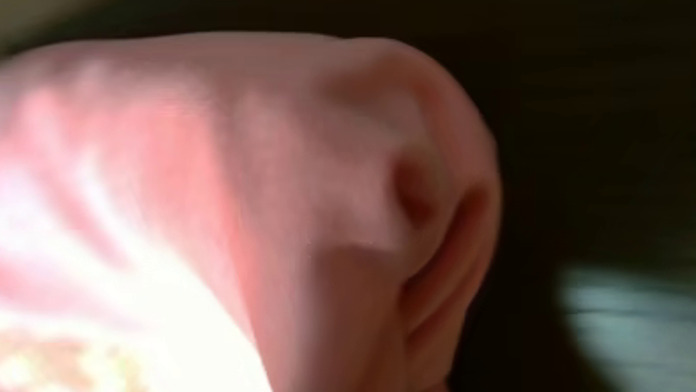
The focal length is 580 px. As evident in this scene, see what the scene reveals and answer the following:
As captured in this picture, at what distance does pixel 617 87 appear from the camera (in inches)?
2.87

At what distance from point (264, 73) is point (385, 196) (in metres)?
0.026

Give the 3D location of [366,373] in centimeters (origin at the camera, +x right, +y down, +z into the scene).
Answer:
(0.2, 2.4, 7.6)

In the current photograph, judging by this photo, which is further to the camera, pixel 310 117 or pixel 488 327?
pixel 488 327

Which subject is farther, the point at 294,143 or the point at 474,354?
the point at 474,354

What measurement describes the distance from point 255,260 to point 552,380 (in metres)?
0.057

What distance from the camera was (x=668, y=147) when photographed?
7.3cm

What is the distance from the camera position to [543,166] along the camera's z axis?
0.272ft

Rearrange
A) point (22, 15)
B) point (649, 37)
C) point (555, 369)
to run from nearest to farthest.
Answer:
point (649, 37)
point (555, 369)
point (22, 15)

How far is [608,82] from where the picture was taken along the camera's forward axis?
0.073 m

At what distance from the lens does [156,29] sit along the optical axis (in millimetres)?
113

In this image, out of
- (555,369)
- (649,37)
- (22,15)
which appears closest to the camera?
(649,37)

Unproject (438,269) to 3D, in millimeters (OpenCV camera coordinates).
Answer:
(13, 11, 83)

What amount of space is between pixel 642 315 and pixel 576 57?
4.0 centimetres

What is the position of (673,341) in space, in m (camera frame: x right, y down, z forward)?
(0.049, 0.022, 0.085)

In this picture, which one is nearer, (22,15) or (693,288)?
(693,288)

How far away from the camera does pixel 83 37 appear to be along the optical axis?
126 millimetres

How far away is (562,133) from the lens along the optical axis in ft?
0.260

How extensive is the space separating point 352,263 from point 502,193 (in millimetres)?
28

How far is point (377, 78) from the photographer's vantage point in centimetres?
8.0

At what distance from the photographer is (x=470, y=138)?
0.081m
